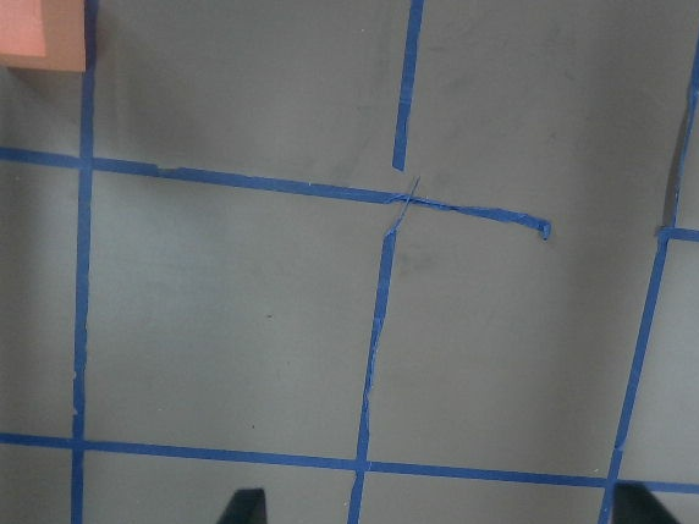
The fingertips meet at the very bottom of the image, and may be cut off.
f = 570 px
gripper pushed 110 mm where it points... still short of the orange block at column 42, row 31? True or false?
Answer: True.
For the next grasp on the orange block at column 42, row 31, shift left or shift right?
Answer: left
